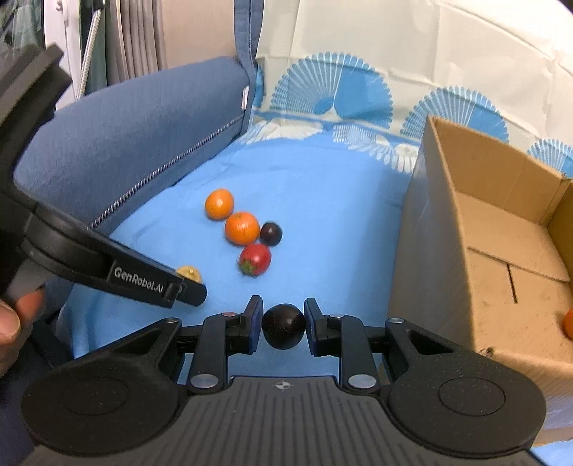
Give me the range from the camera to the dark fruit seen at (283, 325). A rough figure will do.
roughly 13 cm
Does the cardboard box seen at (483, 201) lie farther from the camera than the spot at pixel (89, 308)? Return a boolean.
true
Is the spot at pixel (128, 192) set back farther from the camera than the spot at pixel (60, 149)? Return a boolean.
true
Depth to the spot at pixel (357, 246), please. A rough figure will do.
roughly 31 cm
